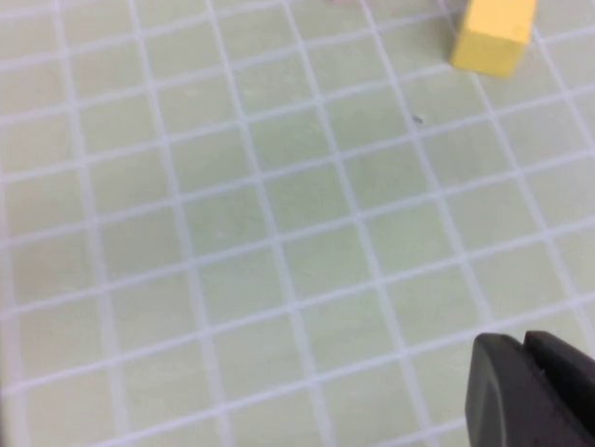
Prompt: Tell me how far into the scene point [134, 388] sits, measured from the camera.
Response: 297 mm

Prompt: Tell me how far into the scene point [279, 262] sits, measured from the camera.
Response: 319 mm

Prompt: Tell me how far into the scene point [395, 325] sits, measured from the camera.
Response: 307 mm

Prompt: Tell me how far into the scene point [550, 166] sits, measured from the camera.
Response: 339 mm

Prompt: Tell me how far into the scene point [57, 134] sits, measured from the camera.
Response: 349 mm

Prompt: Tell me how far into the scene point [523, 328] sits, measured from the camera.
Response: 307 mm

